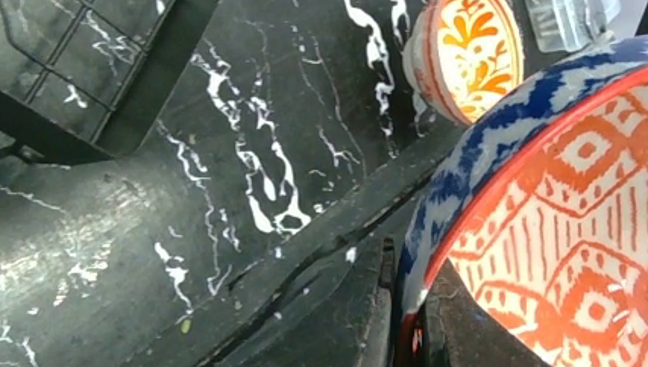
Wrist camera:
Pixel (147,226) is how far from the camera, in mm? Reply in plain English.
From the viewpoint of this photo, pixel (147,226) is 364 millimetres away.
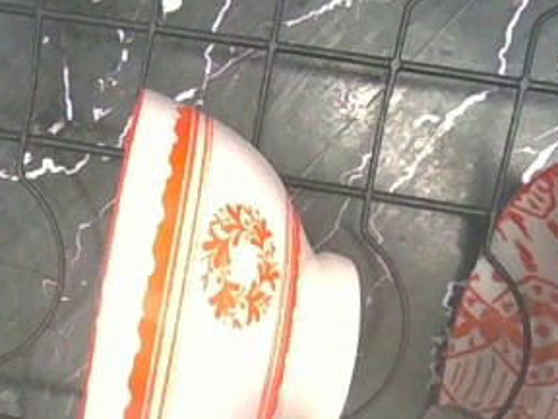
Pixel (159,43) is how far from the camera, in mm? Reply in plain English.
From the viewpoint of this photo, pixel (159,43) is 275 millimetres away.
